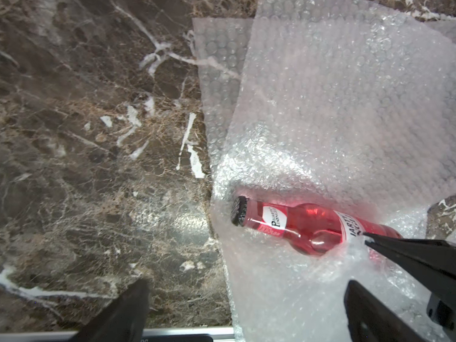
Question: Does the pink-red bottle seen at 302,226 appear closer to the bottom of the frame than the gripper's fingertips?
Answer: No

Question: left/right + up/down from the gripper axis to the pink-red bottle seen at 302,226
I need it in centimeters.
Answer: Right by 5.7 cm, then down by 4.8 cm

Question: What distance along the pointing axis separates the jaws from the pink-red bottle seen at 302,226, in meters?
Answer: 0.098 m

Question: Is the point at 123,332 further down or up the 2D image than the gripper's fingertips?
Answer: Down

